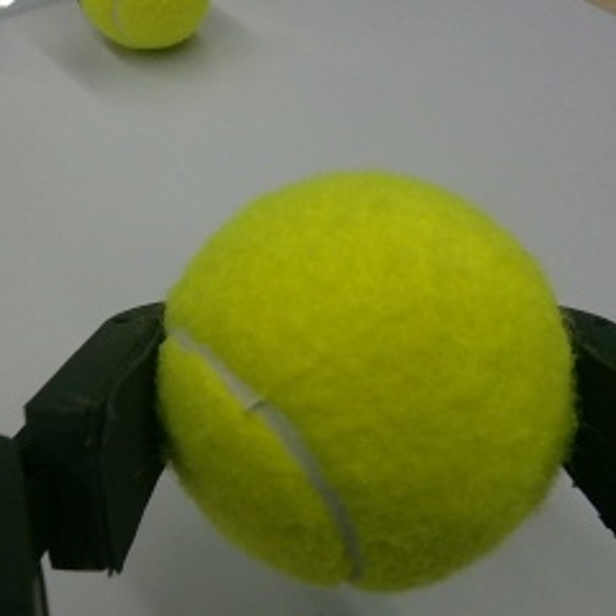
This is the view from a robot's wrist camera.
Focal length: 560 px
8 centimetres of clearance, enough for the yellow tennis ball seen at (x=365, y=370)? Write 1 for yes and 0 for no.

1

What distance is the yellow tennis ball seen at (x=365, y=370) from the camera at?

6.8 centimetres

